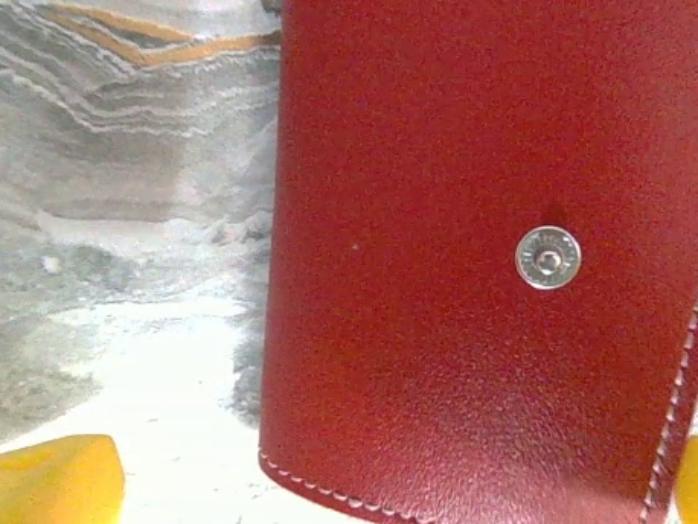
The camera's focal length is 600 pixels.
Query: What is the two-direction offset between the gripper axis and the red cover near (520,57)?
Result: 1.6 cm right, 6.0 cm up
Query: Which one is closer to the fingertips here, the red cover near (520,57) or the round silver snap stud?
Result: the round silver snap stud
